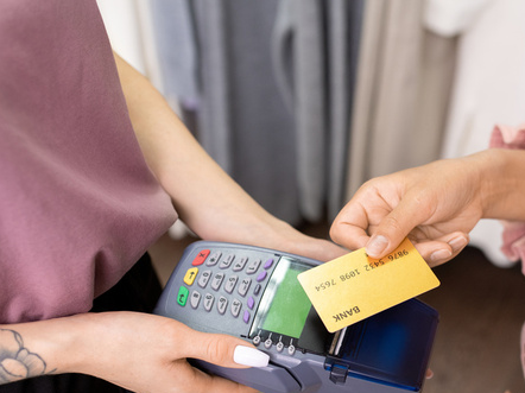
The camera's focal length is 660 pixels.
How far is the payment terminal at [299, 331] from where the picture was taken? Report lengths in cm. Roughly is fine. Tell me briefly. Close to 46 cm.
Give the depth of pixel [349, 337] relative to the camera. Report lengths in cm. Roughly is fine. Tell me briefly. Around 46 cm.
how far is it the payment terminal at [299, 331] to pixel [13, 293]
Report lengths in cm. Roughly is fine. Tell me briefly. Straight line: 19 cm.
